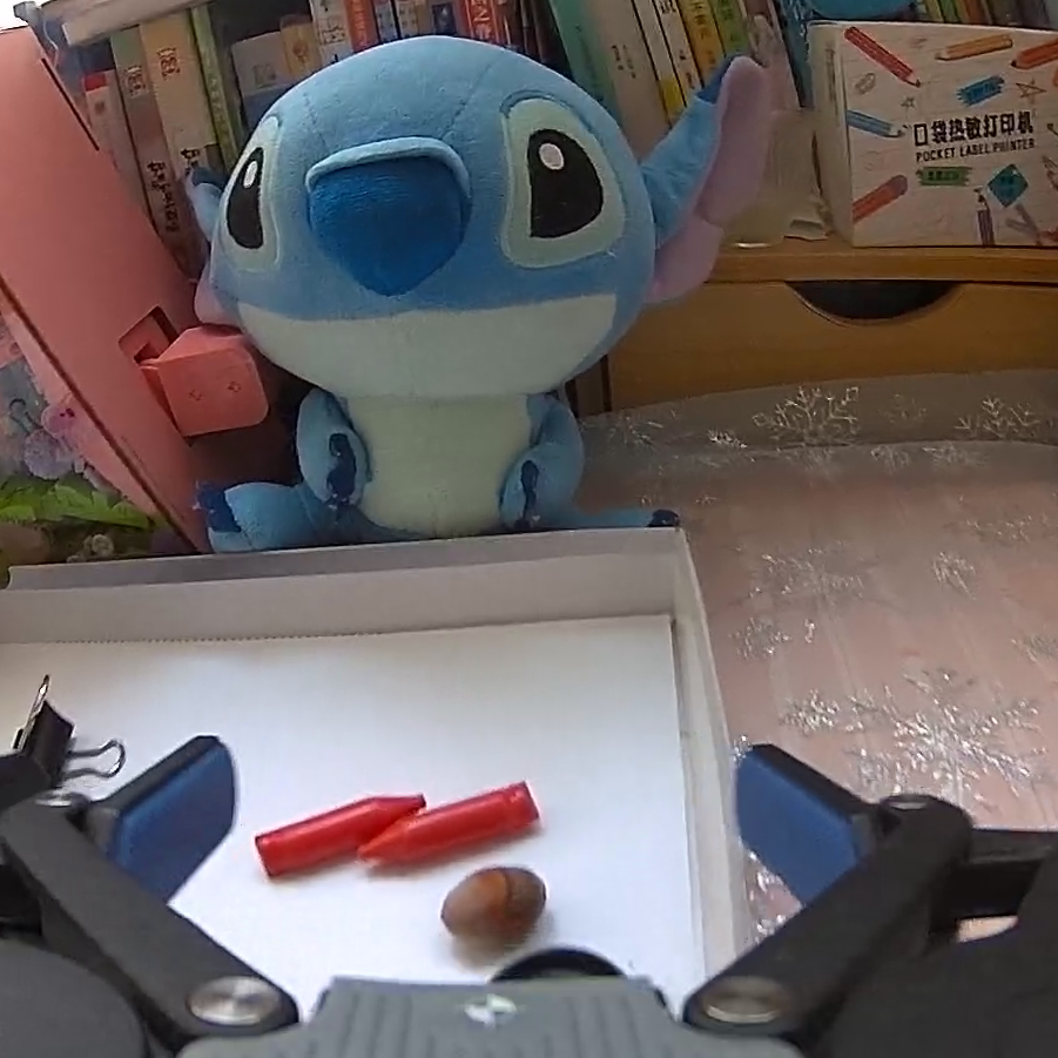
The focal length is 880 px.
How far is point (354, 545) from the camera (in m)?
0.28
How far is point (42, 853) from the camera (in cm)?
7.3
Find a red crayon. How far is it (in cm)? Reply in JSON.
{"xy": [506, 810], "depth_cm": 21.2}
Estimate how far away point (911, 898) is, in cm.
6.8
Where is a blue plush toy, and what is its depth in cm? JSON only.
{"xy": [435, 233], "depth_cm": 23.2}
